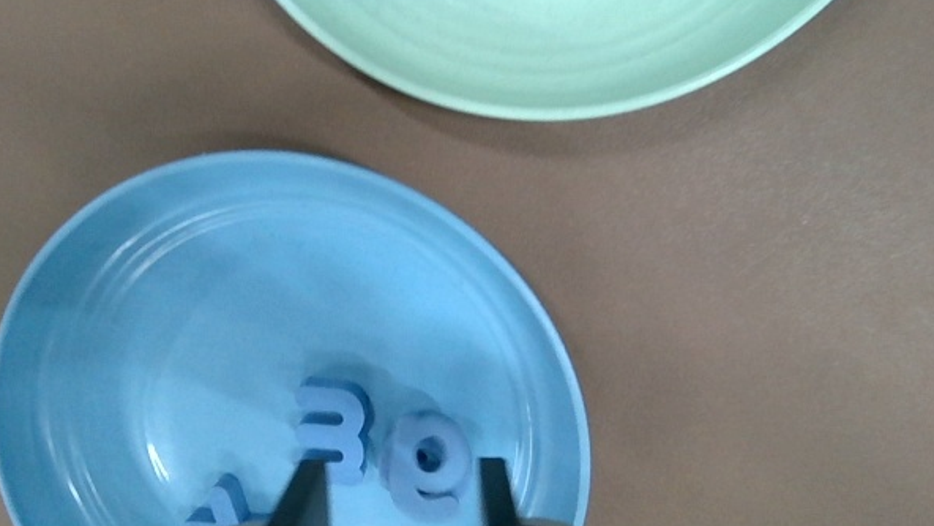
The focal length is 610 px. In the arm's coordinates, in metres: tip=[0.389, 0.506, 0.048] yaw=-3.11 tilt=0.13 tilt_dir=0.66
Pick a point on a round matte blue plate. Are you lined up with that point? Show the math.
Round matte blue plate: pixel (108, 311)
Going straight down, the gripper lands at: (422, 417)
Offset right in the picture ≈ -0.107 m
Offset up in the picture ≈ 0.036 m
Picture right, in the arm's axes = (cos(yaw), sin(yaw)) = (cos(-3.11), sin(-3.11)) = (-1.000, -0.032)
Picture up, in the arm's axes = (-sin(yaw), cos(yaw)) = (0.032, -1.000)
Move = offset right × picture right + offset up × picture up = -0.107 × (-1.000, -0.032) + 0.036 × (0.032, -1.000) = (0.108, -0.033) m
Goal = tip + move = (0.389, 0.506) + (0.108, -0.033) = (0.497, 0.473) m
Length of the move = √(0.108² + (-0.033)²) = 0.113 m
Lined up (within 0.02 m)? 0.113 ≥ 0.02, so no
